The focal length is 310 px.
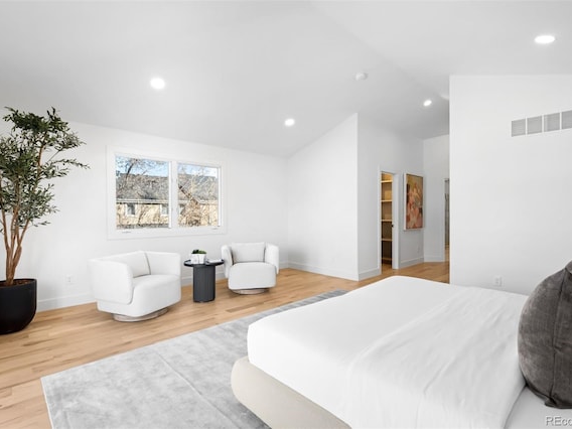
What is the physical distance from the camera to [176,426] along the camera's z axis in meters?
1.72

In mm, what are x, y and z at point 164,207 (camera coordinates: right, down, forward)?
(-1973, -106, 5063)

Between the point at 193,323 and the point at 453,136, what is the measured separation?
4065 mm

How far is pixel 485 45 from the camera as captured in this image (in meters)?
3.21

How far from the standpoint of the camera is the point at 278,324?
1.72m

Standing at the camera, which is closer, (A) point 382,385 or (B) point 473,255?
(A) point 382,385

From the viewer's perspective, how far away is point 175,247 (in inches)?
201

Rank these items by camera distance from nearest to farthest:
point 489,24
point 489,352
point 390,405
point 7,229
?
point 390,405
point 489,352
point 489,24
point 7,229

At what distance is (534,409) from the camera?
1.03m

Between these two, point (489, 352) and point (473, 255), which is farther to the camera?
point (473, 255)

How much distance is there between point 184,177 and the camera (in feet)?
17.3

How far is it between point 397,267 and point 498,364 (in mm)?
5526

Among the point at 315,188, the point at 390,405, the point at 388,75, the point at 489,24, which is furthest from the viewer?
the point at 315,188

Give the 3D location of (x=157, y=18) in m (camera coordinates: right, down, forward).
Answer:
(-1.21, -1.84, 2.94)

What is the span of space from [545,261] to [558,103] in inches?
70.4

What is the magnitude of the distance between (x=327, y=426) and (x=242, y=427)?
2.15ft

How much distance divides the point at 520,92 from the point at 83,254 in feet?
19.3

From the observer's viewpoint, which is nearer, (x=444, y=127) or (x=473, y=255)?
(x=473, y=255)

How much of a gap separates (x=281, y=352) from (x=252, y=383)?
0.93ft

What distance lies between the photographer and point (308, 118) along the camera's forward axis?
5.38 metres

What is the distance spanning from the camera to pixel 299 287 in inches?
196

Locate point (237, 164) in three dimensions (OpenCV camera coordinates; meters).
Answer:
(-0.92, -0.94, 5.88)

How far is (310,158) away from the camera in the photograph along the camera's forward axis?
631 cm
